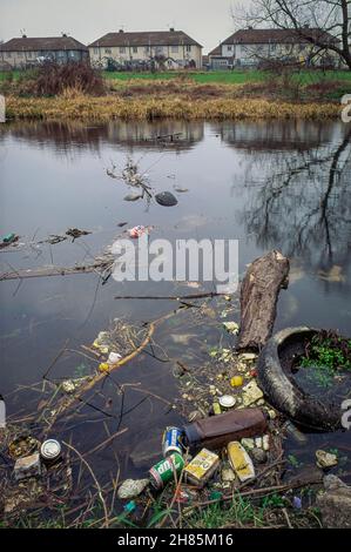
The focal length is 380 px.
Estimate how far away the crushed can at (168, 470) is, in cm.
251.2
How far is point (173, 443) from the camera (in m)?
2.73
